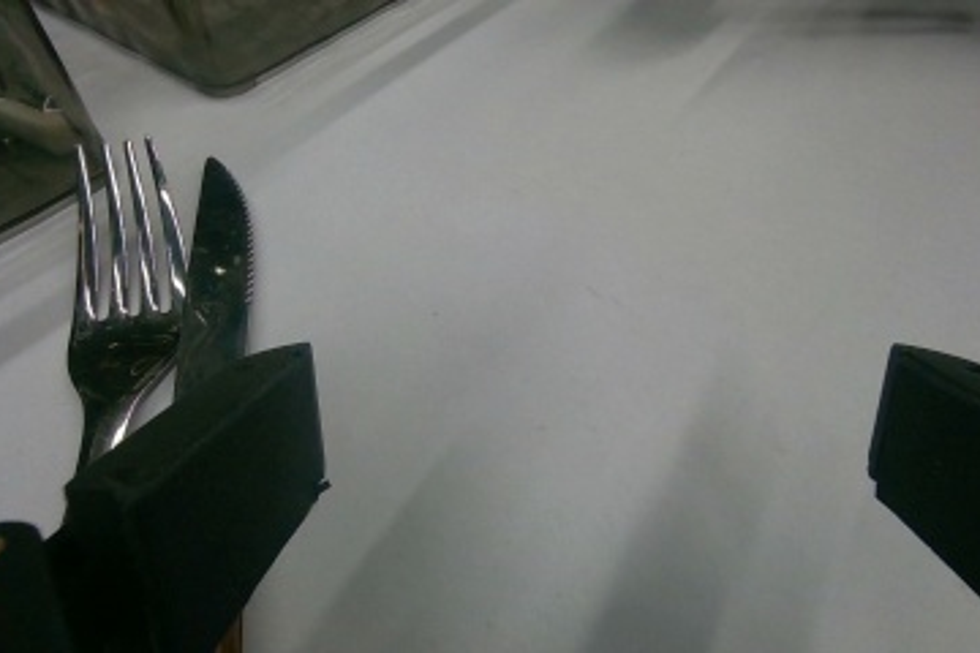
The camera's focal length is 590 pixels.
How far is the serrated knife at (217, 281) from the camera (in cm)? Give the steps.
Actual span ~ 1.5 cm
Edges: (189, 278), (251, 286)
Span in pixels = sqrt((251 - 189)**2 + (286 - 278)**2) = 63 px
Depth = focal length * actual span / span in pixels = 590 * 1.5 / 63 = 14.0 cm
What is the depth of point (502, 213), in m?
0.173
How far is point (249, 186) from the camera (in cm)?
16.6
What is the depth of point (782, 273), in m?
0.174
